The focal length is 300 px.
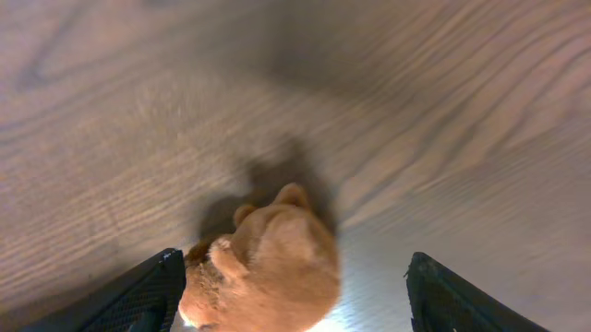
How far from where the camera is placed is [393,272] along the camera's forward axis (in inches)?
9.75

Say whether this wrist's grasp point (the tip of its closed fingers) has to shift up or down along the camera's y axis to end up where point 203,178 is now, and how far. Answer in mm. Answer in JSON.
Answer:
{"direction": "up", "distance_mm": 23}

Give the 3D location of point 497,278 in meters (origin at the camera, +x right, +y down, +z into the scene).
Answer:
(0.166, 0.093, 0.241)

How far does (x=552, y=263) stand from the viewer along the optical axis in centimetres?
23.8

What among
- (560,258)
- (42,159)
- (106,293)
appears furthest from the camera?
(42,159)

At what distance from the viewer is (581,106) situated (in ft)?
0.785

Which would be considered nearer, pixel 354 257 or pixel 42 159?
pixel 354 257

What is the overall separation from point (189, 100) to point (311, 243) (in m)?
0.168

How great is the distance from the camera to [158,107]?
0.266 meters

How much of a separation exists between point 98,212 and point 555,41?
1.365 feet

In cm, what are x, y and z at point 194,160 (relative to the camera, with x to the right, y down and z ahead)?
(-8.6, -0.4, 26.2)

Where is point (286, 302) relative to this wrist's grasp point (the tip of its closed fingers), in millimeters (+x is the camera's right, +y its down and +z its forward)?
(-3, 47, 83)

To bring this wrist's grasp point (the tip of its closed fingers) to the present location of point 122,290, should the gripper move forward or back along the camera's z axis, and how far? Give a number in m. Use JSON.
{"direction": "back", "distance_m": 0.030}

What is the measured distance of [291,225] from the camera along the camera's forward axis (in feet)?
0.592

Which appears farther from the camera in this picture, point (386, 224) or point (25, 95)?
point (25, 95)

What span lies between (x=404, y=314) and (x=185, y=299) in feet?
0.572

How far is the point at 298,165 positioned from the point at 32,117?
249mm

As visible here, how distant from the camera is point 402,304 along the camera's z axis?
0.247 metres

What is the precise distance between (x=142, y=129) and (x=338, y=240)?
197 mm

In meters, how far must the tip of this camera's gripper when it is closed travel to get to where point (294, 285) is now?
0.089

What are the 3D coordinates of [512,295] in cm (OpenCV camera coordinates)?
(17.8, 10.6, 24.0)

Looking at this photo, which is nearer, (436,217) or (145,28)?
(436,217)

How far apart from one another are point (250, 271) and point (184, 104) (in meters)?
0.162

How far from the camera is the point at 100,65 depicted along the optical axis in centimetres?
27.0

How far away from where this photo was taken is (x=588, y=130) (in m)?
0.239

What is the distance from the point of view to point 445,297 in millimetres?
72

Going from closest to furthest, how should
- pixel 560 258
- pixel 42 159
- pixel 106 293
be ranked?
1. pixel 106 293
2. pixel 560 258
3. pixel 42 159
